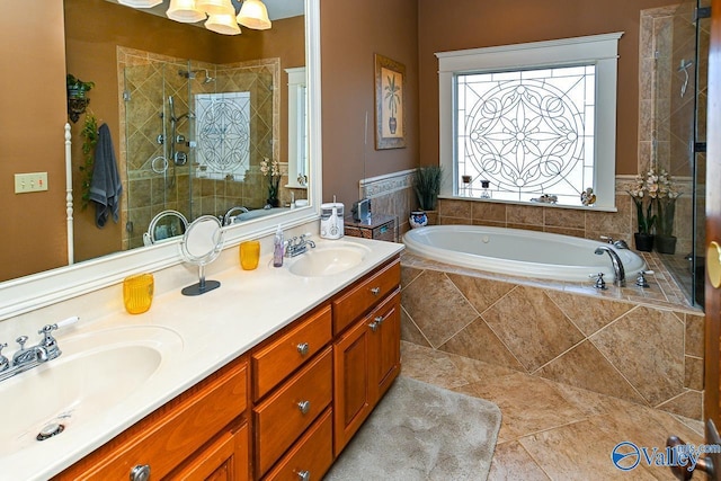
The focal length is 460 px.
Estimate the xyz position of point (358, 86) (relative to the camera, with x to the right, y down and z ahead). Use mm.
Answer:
(-12, -1092, 3221)

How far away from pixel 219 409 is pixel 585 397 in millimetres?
2100

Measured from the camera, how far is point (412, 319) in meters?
3.09

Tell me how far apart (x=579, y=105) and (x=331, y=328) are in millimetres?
3156

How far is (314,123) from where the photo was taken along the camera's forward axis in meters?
2.66

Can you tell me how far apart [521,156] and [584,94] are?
69 centimetres

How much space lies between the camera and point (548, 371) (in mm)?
2666

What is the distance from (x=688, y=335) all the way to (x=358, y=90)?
96.1 inches

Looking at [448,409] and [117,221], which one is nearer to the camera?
[117,221]

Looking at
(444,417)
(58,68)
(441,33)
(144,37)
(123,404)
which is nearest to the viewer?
(123,404)

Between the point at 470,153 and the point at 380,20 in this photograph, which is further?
the point at 470,153

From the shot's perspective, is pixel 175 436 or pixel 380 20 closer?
pixel 175 436

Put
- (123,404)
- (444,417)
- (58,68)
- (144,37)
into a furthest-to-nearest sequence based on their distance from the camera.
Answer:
(444,417), (144,37), (58,68), (123,404)

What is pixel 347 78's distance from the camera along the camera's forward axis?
307cm

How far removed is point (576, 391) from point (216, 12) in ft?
8.67

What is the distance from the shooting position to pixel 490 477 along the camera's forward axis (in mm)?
1902

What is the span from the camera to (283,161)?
242 cm

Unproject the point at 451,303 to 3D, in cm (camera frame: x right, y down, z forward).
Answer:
(58, 41, 292)

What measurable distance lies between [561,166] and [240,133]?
293cm

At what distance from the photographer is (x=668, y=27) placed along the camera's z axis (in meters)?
3.29

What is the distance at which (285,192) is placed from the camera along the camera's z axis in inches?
96.5

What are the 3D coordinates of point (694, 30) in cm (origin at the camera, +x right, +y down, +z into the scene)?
(196, -123, 266)

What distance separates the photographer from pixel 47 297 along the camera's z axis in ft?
4.27
